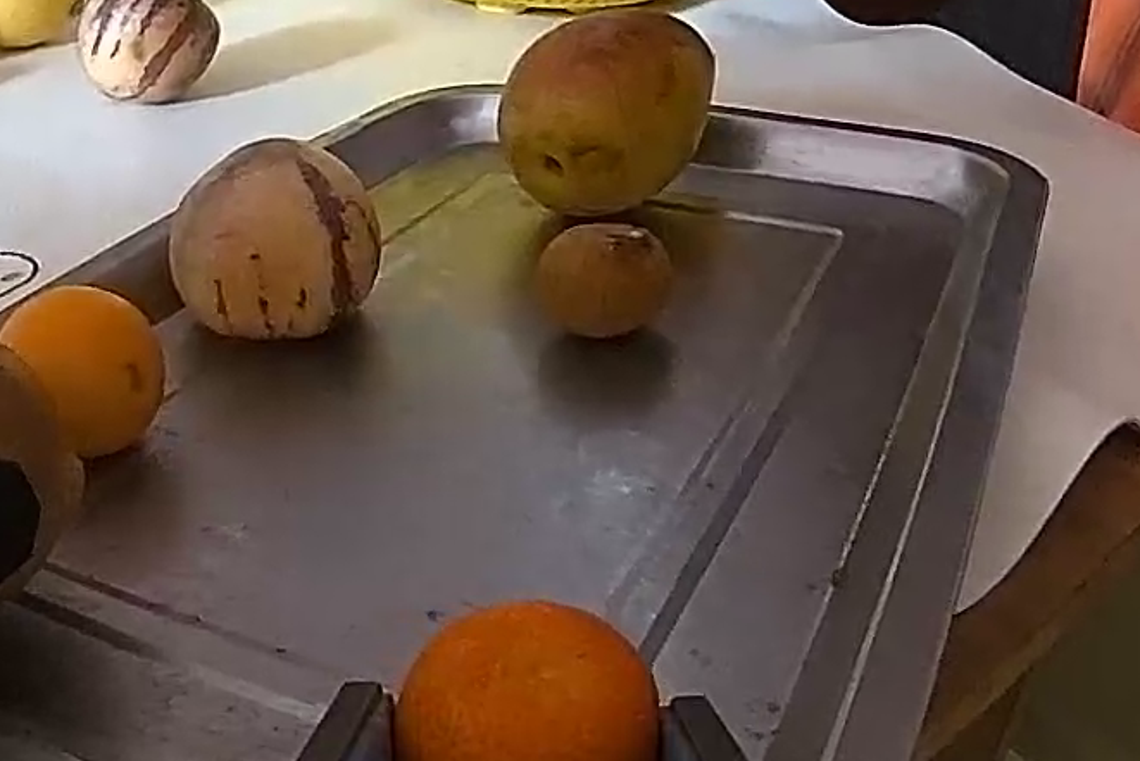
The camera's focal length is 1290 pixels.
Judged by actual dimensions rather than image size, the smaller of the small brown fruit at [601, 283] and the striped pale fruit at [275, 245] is the small brown fruit.
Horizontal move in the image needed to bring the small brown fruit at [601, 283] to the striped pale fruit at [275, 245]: left.
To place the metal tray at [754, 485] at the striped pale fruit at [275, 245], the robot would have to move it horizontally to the left in the image.
